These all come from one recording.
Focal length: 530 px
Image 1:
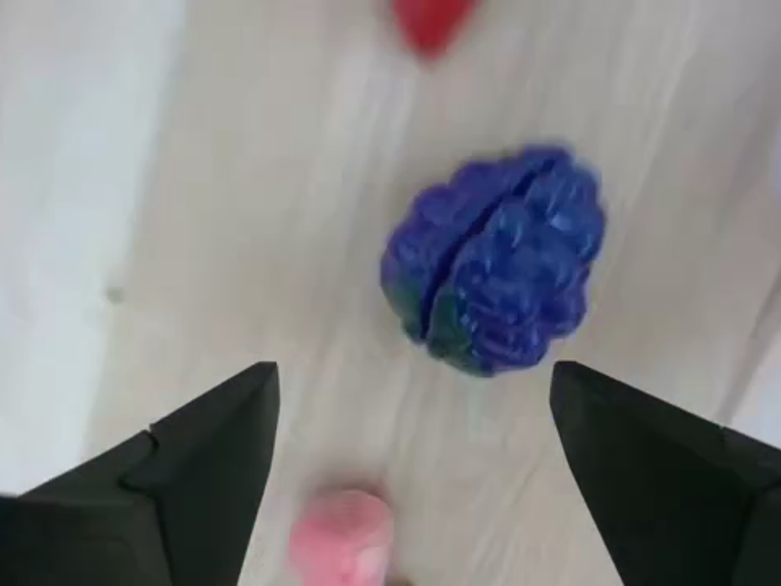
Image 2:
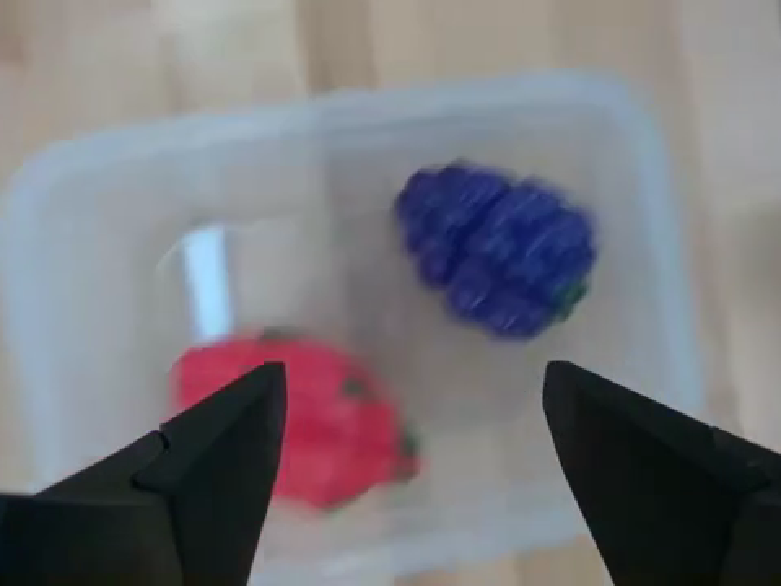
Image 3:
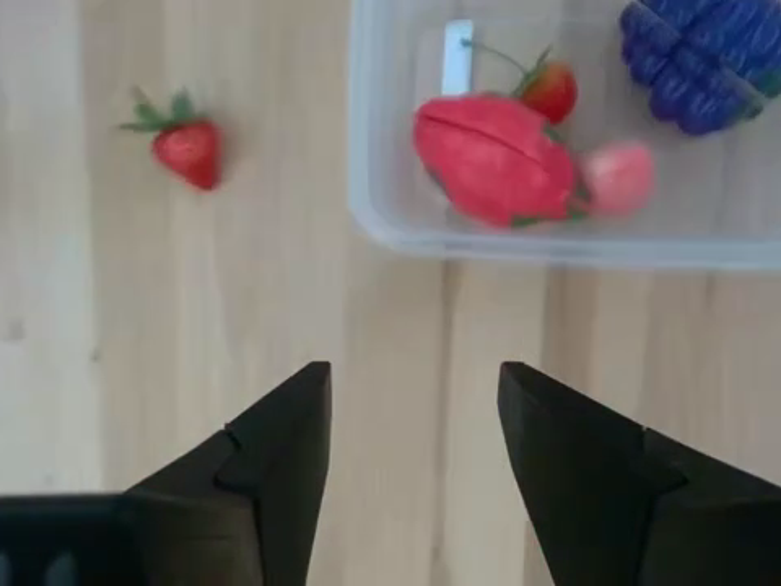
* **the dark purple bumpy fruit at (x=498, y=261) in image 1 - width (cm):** 5.8
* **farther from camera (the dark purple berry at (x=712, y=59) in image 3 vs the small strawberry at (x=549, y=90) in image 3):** small strawberry
